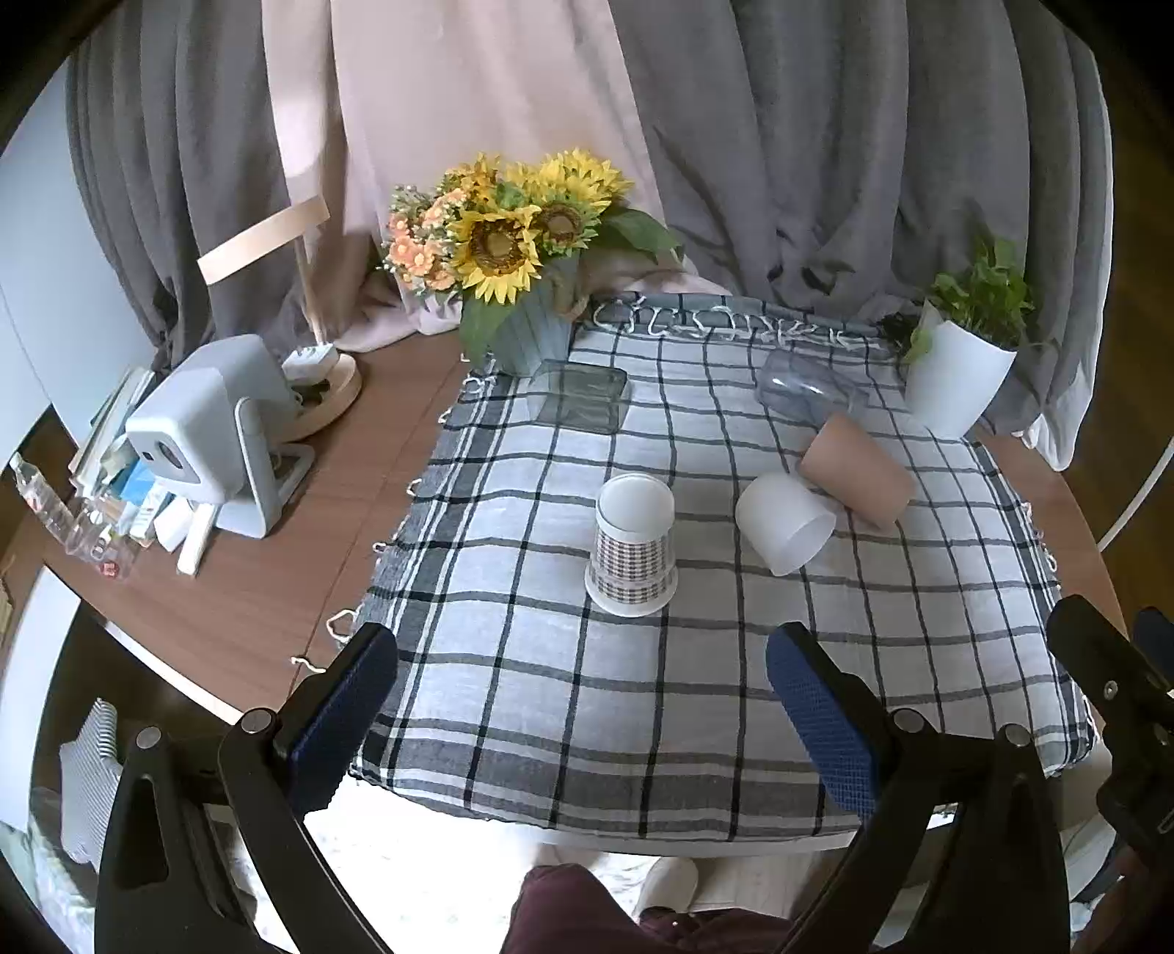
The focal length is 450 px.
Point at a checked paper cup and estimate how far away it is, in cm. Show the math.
Pixel: (629, 577)
Edge pixels: (593, 545), (671, 545)
Size in pixels = 671 - 593 = 78 px
Physical size ≈ 5.0 cm
Depth = focal length * physical size / size in pixels = 450 * 5.0 / 78 = 28.8 cm
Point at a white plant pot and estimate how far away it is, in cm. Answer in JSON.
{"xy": [952, 382], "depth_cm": 38.7}
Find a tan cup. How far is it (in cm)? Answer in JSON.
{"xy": [841, 461], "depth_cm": 35.0}
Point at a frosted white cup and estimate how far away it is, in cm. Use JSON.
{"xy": [784, 521], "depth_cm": 30.6}
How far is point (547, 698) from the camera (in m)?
0.289
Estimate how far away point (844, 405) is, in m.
0.411
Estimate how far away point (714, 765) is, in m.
0.249
